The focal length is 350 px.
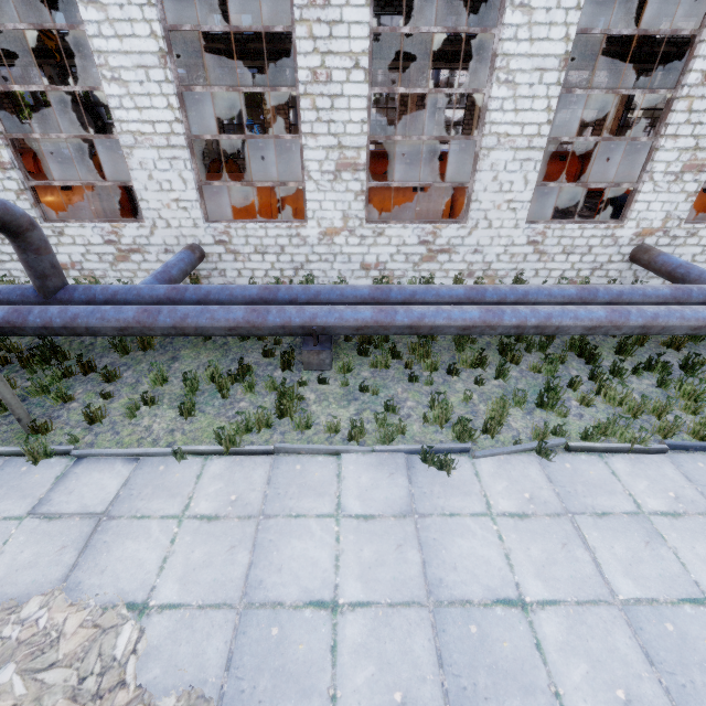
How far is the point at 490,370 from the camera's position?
7.23m

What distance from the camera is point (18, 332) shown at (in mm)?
6617

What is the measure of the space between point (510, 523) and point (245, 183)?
964cm

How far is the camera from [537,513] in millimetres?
4613

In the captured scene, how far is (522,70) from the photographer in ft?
26.4

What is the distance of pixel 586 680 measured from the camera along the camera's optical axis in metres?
3.25

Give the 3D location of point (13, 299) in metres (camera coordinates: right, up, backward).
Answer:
(-7.07, 1.12, -7.36)

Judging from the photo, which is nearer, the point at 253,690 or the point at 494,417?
the point at 253,690

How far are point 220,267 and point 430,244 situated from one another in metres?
6.26

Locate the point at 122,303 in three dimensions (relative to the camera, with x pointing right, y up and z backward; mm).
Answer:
(-4836, 1032, -7422)

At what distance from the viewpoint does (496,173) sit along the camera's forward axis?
9227 millimetres

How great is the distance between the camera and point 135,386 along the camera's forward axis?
6738 millimetres

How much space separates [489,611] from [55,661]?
421 centimetres

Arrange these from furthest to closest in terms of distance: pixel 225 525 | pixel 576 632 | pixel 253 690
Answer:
pixel 225 525
pixel 576 632
pixel 253 690

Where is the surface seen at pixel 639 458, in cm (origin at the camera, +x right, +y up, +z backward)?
(435, -160, -537)

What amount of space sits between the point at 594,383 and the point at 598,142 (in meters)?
26.6

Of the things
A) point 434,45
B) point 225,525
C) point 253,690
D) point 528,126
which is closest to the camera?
point 253,690

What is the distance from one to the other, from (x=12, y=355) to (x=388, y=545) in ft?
28.6

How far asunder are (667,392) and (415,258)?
6.61 m

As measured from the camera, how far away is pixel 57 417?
6.04 meters

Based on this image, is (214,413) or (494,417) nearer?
(494,417)

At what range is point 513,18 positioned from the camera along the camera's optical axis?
24.8 feet

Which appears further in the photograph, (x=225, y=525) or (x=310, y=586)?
(x=225, y=525)
